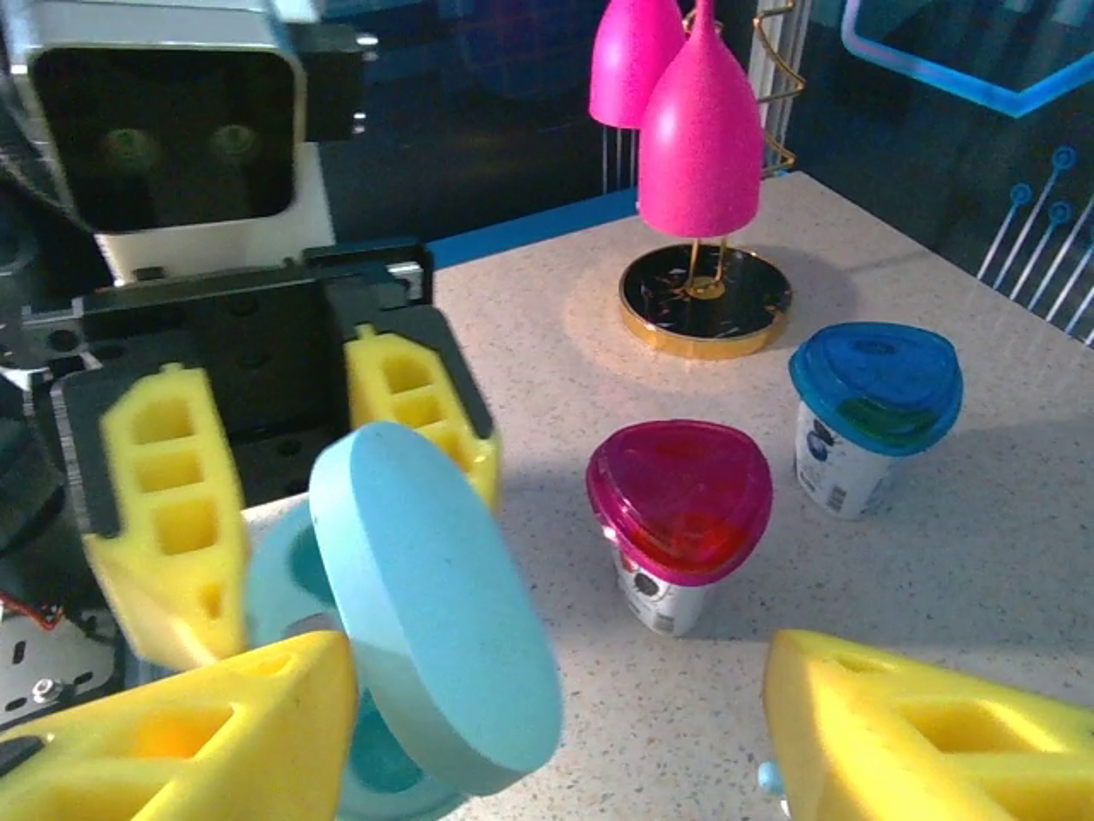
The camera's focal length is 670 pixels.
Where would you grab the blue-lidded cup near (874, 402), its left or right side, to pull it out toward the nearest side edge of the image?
Right

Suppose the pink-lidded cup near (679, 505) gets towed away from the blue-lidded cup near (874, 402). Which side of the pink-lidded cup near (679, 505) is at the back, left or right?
Right

